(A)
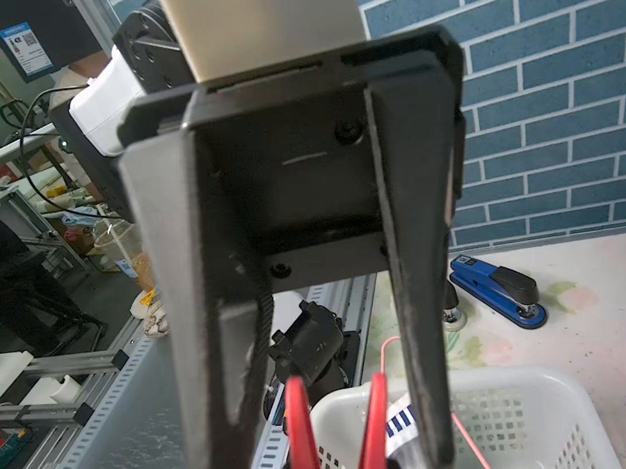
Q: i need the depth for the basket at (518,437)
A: 0.37 metres
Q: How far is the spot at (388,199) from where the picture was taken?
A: 0.09 metres
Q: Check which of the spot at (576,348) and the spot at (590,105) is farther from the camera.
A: the spot at (590,105)
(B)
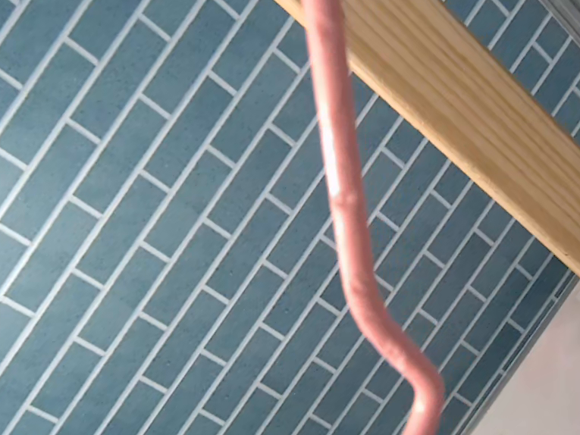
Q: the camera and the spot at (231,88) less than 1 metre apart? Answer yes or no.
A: yes
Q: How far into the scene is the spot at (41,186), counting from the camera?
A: 0.59 metres
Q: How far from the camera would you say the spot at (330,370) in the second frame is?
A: 0.66 metres
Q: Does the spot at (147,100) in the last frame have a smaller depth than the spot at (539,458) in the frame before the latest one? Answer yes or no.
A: no
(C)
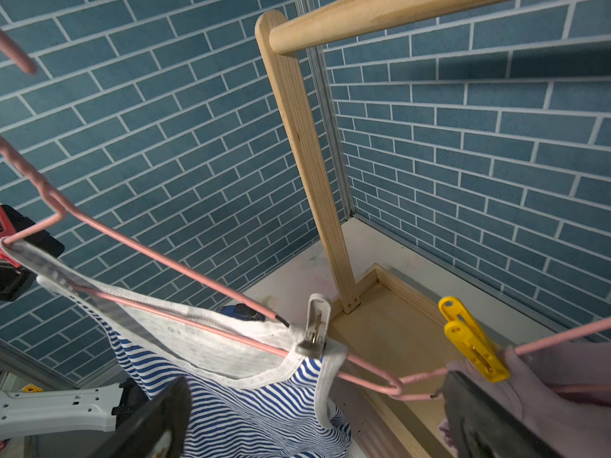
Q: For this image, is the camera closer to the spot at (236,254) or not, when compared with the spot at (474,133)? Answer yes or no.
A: no
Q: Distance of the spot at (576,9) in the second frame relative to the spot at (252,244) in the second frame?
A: 0.48 metres
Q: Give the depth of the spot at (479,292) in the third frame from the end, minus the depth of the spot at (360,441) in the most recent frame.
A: 0.11 metres
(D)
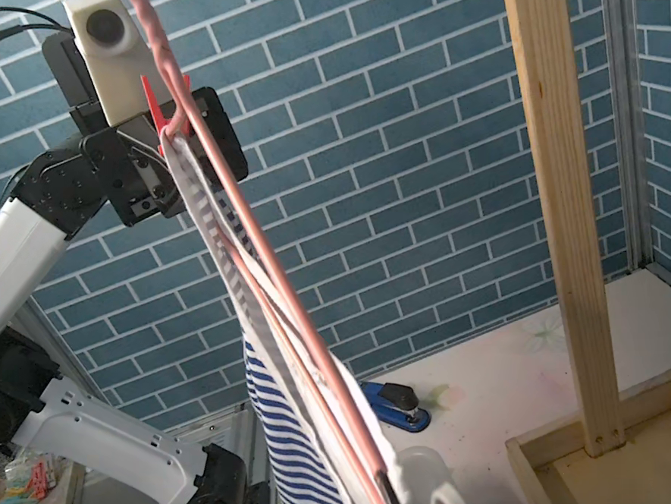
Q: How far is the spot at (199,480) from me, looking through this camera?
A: 0.61 metres
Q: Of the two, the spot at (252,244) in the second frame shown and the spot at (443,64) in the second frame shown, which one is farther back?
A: the spot at (252,244) in the second frame shown
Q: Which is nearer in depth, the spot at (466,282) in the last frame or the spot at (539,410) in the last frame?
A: the spot at (539,410) in the last frame
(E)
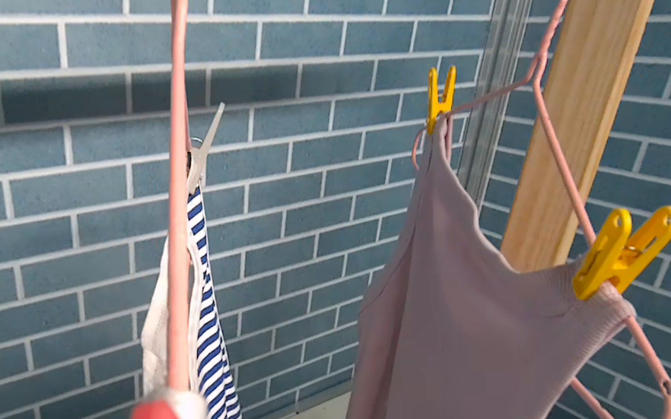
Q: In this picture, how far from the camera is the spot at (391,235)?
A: 0.84 metres
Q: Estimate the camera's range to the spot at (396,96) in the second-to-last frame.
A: 0.79 metres
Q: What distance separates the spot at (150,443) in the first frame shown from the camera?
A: 0.59 metres
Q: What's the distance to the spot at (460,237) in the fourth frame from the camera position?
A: 0.89 metres
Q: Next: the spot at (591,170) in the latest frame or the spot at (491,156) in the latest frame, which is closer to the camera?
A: the spot at (591,170) in the latest frame
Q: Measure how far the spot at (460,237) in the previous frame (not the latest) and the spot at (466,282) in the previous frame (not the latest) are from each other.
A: 0.09 metres
